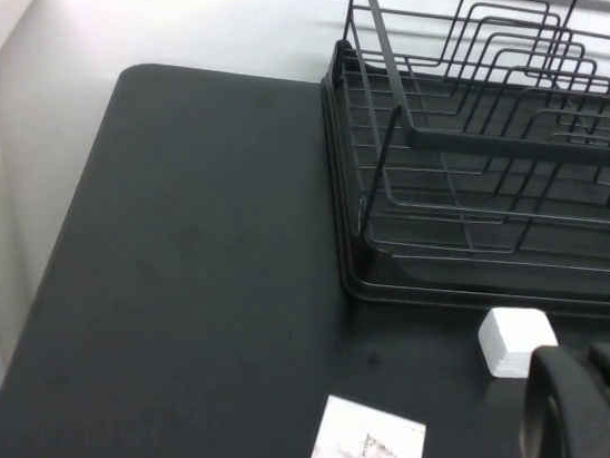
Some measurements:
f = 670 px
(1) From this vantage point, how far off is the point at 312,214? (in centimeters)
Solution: 53.2 centimeters
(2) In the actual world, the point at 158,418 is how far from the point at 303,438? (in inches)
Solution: 3.2 inches
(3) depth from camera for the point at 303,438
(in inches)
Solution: 14.9 inches
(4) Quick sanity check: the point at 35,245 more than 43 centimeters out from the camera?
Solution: yes
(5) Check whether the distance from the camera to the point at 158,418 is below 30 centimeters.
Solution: no
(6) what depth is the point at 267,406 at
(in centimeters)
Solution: 39.1 centimeters
